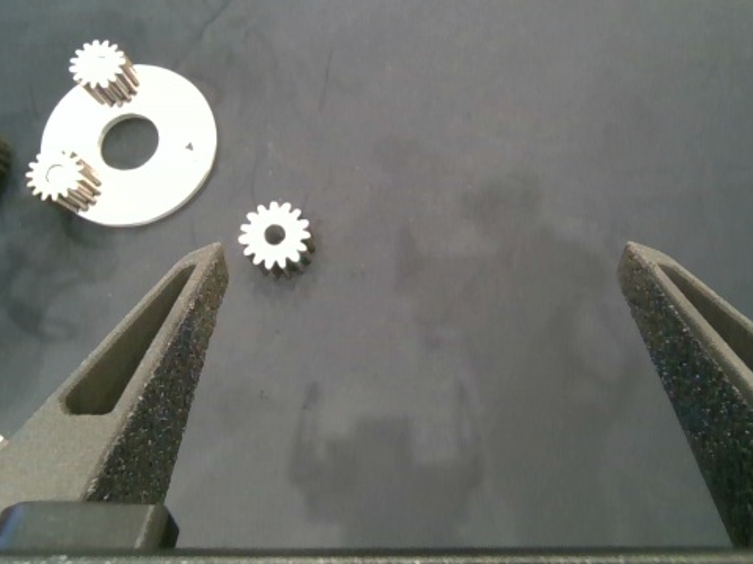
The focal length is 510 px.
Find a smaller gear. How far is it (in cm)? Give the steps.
Pixel: (63, 182)
Opposite edges: (55, 203), (74, 155)
Apparent size = sqrt((74 - 55)^2 + (203 - 155)^2) = 52 px
Physical size ≈ 3.8 cm
Distance from the camera = focal length * physical size / apparent size = 510 * 3.8 / 52 = 37.3 cm
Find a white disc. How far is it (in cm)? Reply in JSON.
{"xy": [143, 193], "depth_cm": 39.0}
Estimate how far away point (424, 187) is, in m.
0.399
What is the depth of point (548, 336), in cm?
37.2
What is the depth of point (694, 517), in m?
0.344
